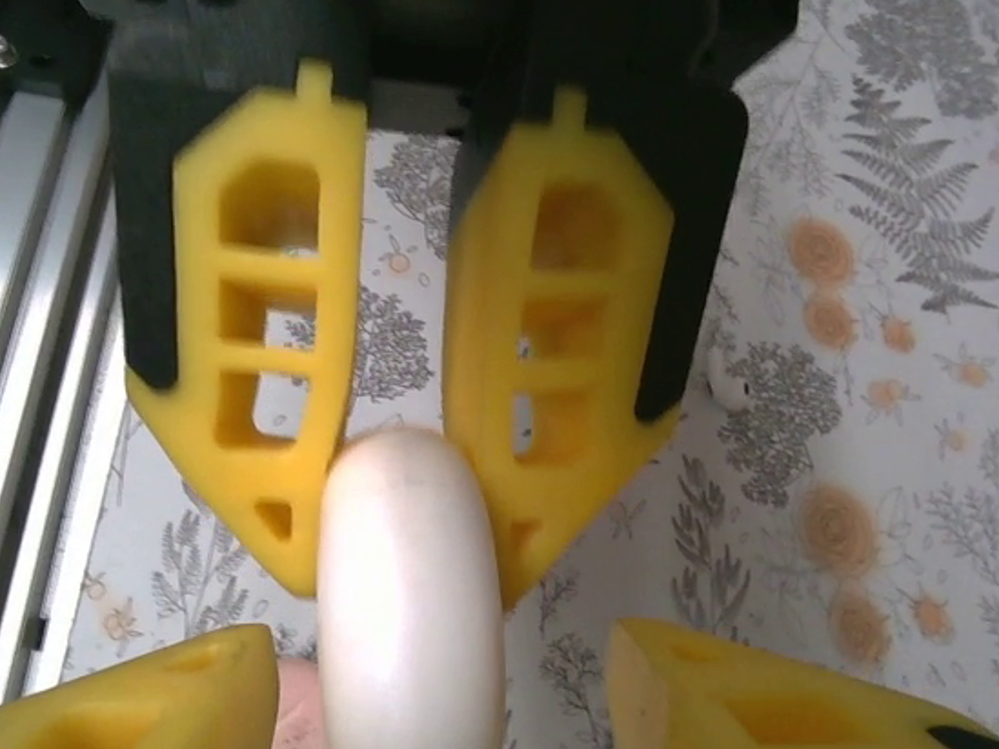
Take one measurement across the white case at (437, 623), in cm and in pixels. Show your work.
True span: about 1.9 cm
Opposite edges: (317, 623), (503, 623)
Span in pixels = 503 - 317 = 186 px
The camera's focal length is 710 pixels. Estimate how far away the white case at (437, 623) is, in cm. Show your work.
Depth = focal length * true span / span in pixels = 710 * 1.9 / 186 = 7.3 cm
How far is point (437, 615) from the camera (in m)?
0.069
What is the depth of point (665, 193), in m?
0.078
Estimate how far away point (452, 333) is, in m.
0.103
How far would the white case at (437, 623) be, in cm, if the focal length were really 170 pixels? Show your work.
Depth = focal length * true span / span in pixels = 170 * 1.9 / 186 = 1.7 cm
